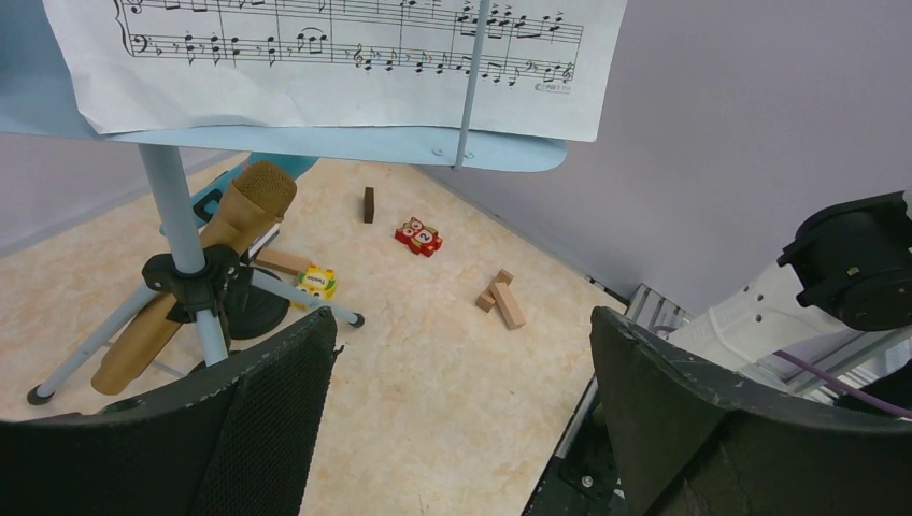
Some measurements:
In a coordinate system for this image where y increases upward, would the tripod at pixel (212,335) get a lower y value than the gold microphone at pixel (230,225)?
=> Yes.
Seen through the back of a slide of this image, which side holds the gold microphone at pixel (230,225), right or left?
=> Right.
Suppose a check flags an error unless the blue microphone at pixel (285,168) sits left of the gripper from the camera's view. Would the check pass?
=> Yes.
